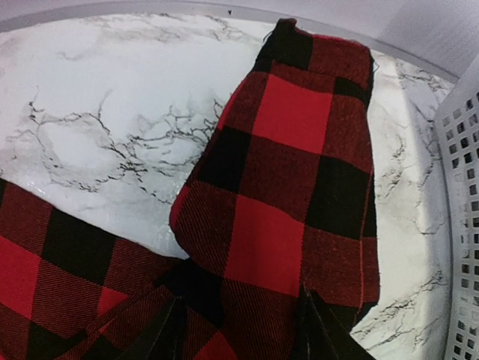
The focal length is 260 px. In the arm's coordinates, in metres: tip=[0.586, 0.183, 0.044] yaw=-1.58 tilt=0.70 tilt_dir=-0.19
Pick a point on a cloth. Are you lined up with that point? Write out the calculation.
Cloth: at (273, 219)
Spot straight below the gripper: (232, 303)
Gap right in the picture ≈ 0.020 m
Gap up in the picture ≈ 0.037 m
Picture right, in the arm's axes = (cos(yaw), sin(yaw)) = (cos(-1.58), sin(-1.58)) = (-0.009, -1.000)
Picture up, in the arm's axes = (-sin(yaw), cos(yaw)) = (1.000, -0.009)
Move = gap right × picture right + gap up × picture up = 0.020 × (-0.009, -1.000) + 0.037 × (1.000, -0.009) = (0.037, -0.020) m
Goal = tip + move = (0.586, 0.183) + (0.037, -0.020) = (0.623, 0.163) m
Distance to move = √(0.037² + (-0.020)²) = 0.042 m
Lined up (within 0.02 m)? 0.042 ≥ 0.02, so no
